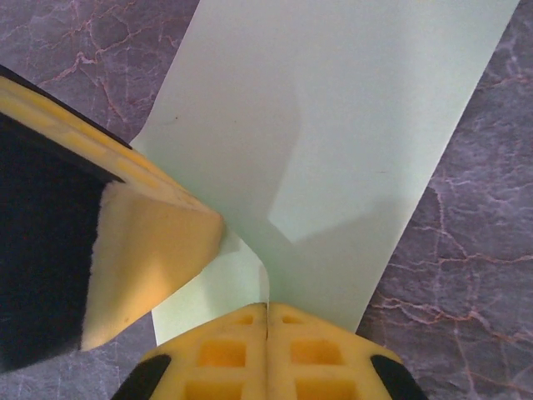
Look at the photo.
| the paper near (306, 116) above/below tool axis (wrist cam) (cm) | 5.2 up |
| the paper near (306, 116) ahead of fingertips along the tool axis (cm) | 2.9 |
| sideways offset of the paper near (306, 116) from fingertips (cm) | 1.0 to the right |
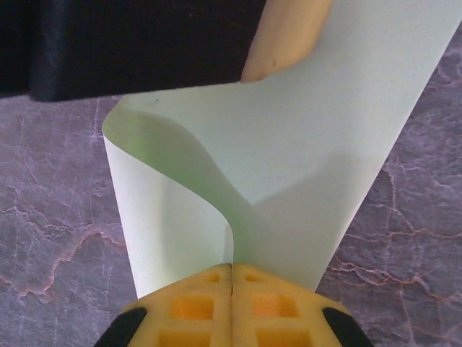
| the paper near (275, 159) above/below tool axis (wrist cam) (cm) | 3.6 up |
| the paper ahead of fingertips along the tool axis (cm) | 1.6 |
| sideways offset of the paper from fingertips (cm) | 1.3 to the right |
